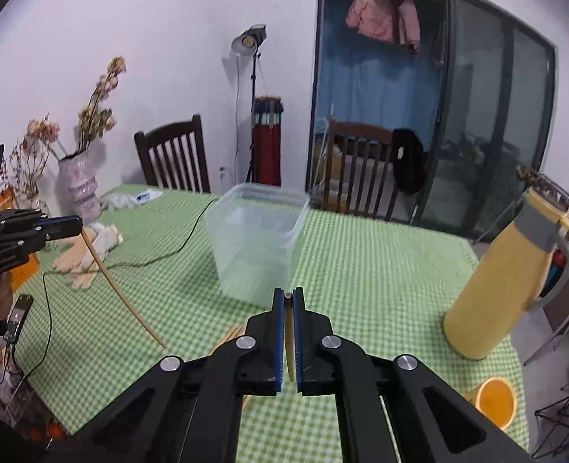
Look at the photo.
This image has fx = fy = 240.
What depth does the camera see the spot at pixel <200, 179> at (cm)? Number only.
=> 123.6
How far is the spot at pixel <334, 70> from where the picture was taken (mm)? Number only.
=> 2535
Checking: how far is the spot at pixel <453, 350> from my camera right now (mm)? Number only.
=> 333
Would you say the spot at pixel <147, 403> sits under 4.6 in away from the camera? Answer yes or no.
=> yes
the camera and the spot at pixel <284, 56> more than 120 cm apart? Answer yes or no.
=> yes
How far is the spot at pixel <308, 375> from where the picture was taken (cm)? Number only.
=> 6.8
